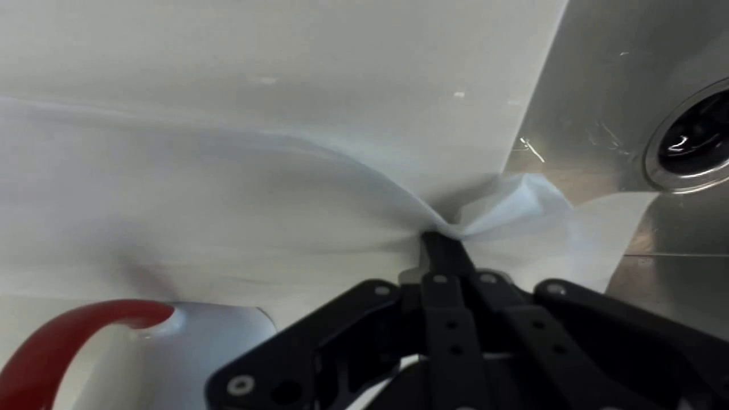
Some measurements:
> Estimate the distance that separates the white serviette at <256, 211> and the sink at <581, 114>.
Looks like 0.290 m.
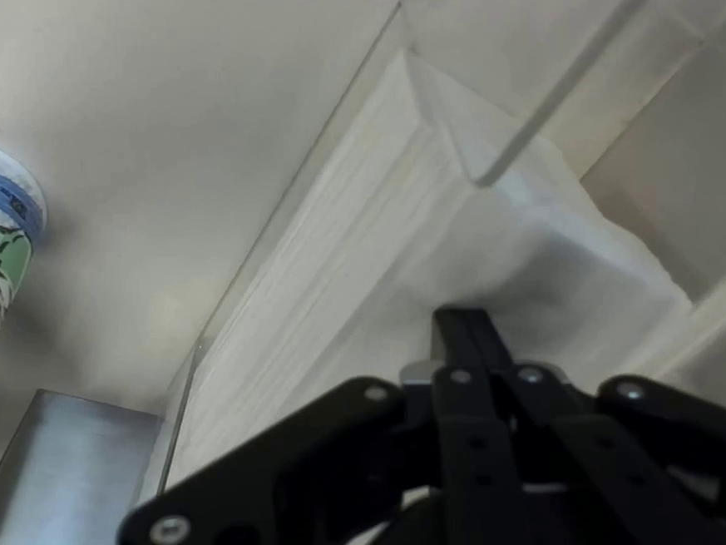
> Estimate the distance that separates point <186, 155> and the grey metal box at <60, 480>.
Looks like 0.183 m.
